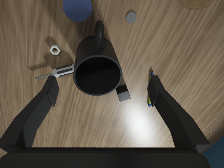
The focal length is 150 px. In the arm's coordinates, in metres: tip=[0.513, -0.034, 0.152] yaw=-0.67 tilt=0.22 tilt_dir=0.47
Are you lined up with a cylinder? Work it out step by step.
Cylinder: at (77, 5)
Spot straight below the gripper: (96, 38)
Offset right in the picture ≈ -0.026 m
Offset up in the picture ≈ 0.062 m
Picture right, in the arm's axes = (cos(yaw), sin(yaw)) = (cos(-0.67), sin(-0.67)) = (0.784, -0.621)
Picture up, in the arm's axes = (-sin(yaw), cos(yaw)) = (0.621, 0.784)
Move = offset right × picture right + offset up × picture up = -0.026 × (0.784, -0.621) + 0.062 × (0.621, 0.784) = (0.018, 0.065) m
Target = tip + move = (0.513, -0.034) + (0.018, 0.065) = (0.531, 0.031) m
Length of the move = √(0.018² + 0.065²) = 0.067 m
Lined up (within 0.02 m)? 0.067 ≥ 0.02, so no
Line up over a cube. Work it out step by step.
Cube: at (122, 93)
Spot straight below the gripper: (96, 38)
Offset right in the picture ≈ 0.054 m
Offset up in the picture ≈ -0.118 m
Picture right, in the arm's axes = (cos(yaw), sin(yaw)) = (cos(-0.67), sin(-0.67)) = (0.784, -0.621)
Picture up, in the arm's axes = (-sin(yaw), cos(yaw)) = (0.621, 0.784)
Move = offset right × picture right + offset up × picture up = 0.054 × (0.784, -0.621) + (-0.118) × (0.621, 0.784) = (-0.031, -0.126) m
Target = tip + move = (0.513, -0.034) + (-0.031, -0.126) = (0.482, -0.160) m
Length of the move = √((-0.031)² + (-0.126)²) = 0.130 m
Lined up already (within 0.02 m)? 0.130 ≥ 0.02, so no
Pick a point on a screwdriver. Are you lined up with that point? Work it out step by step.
Screwdriver: at (60, 71)
Spot straight below the gripper: (96, 38)
Offset right in the picture ≈ -0.072 m
Offset up in the picture ≈ -0.060 m
Picture right, in the arm's axes = (cos(yaw), sin(yaw)) = (cos(-0.67), sin(-0.67)) = (0.784, -0.621)
Picture up, in the arm's axes = (-sin(yaw), cos(yaw)) = (0.621, 0.784)
Move = offset right × picture right + offset up × picture up = -0.072 × (0.784, -0.621) + (-0.060) × (0.621, 0.784) = (-0.094, -0.002) m
Target = tip + move = (0.513, -0.034) + (-0.094, -0.002) = (0.419, -0.036) m
Length of the move = √((-0.094)² + (-0.002)²) = 0.094 m
Lined up (within 0.02 m)? 0.094 ≥ 0.02, so no
